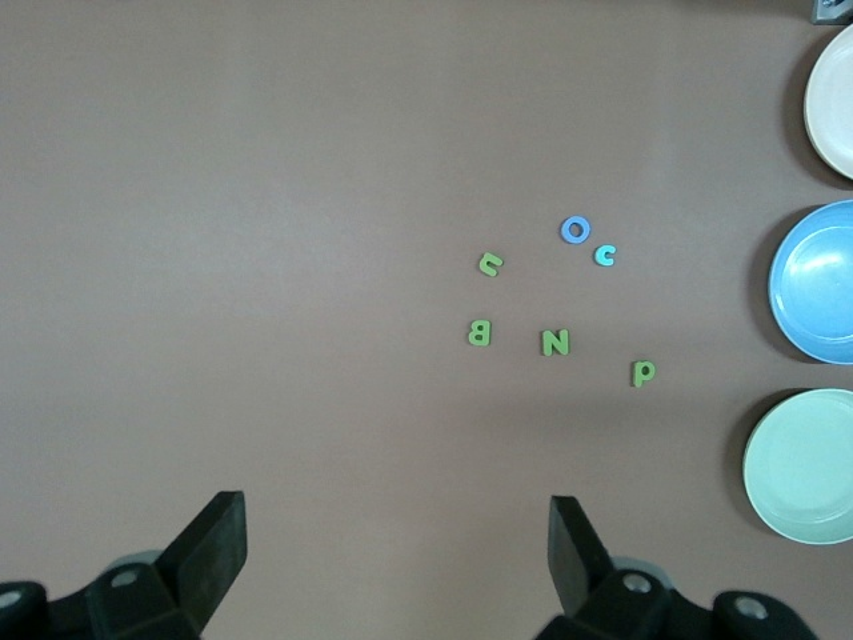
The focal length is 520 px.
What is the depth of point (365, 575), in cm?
67.0
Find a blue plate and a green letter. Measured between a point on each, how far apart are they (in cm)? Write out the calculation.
Blue plate: at (813, 263), depth ≈ 63.5 cm
Green letter: at (552, 343), depth ≈ 64.4 cm
Offset in the image plane ≈ 33.8 cm
Depth offset = 64.4 − 63.5 = 0.9 cm
Total distance = √(offset in the image plane² + depth offset²) = √(33.8² + 0.9²) = 33.8 cm
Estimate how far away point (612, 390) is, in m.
0.652
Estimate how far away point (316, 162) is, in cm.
63.1
